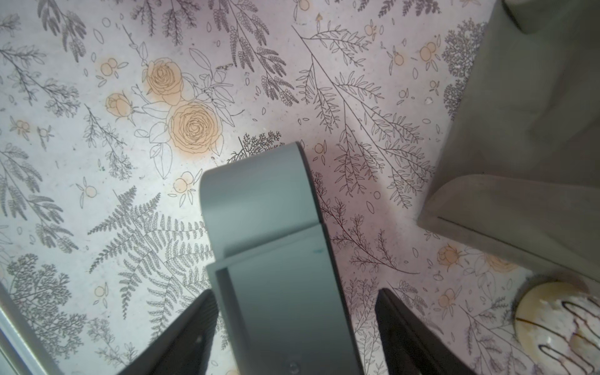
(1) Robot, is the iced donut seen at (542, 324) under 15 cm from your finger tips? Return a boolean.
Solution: false
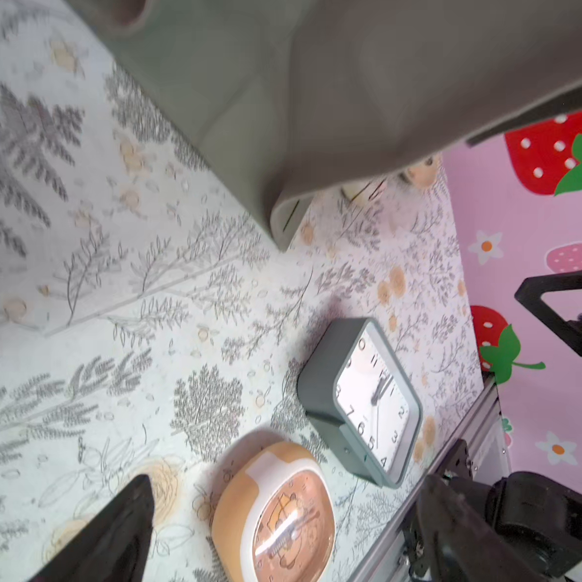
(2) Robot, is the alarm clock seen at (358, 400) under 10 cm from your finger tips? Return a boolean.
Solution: false
